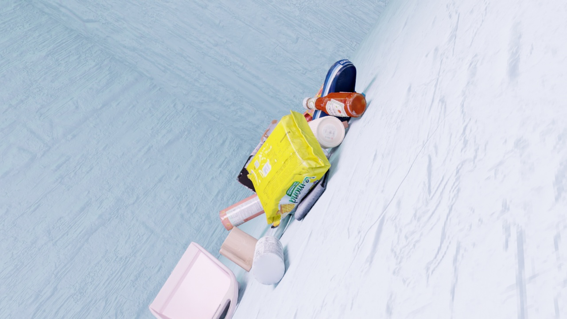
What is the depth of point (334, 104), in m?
0.987
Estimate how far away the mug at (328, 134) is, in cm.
103.9
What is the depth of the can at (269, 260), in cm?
77.5
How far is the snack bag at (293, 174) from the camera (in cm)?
91.7
